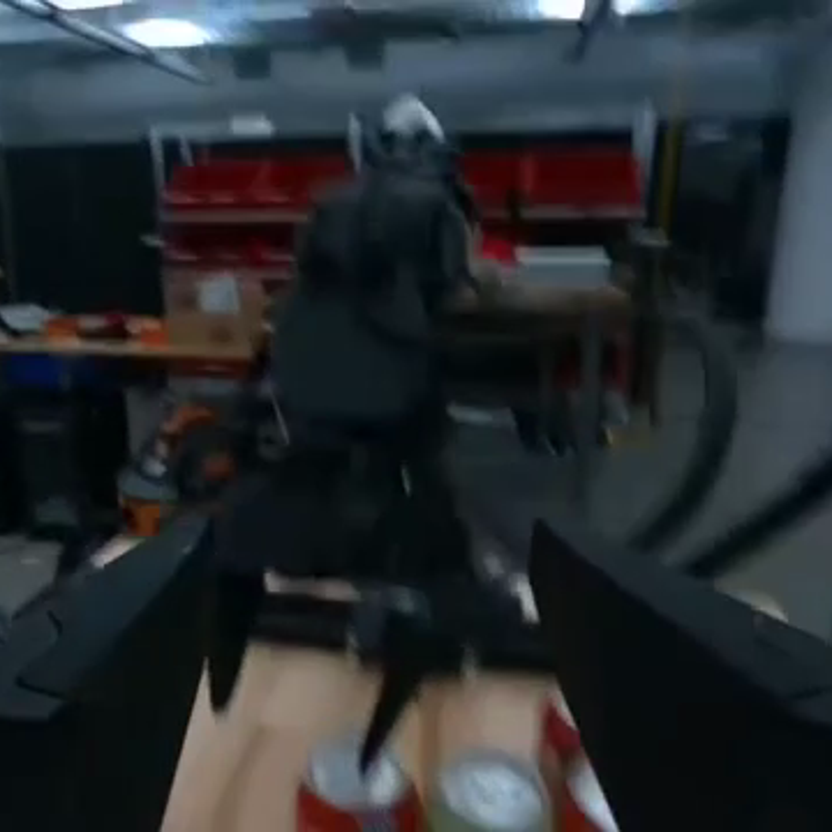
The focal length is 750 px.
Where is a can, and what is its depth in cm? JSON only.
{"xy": [488, 796], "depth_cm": 36.6}
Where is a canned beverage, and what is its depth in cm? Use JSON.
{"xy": [361, 798], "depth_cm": 36.4}
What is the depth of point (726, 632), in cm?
7.0
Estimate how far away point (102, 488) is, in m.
2.985
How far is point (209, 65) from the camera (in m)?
4.566
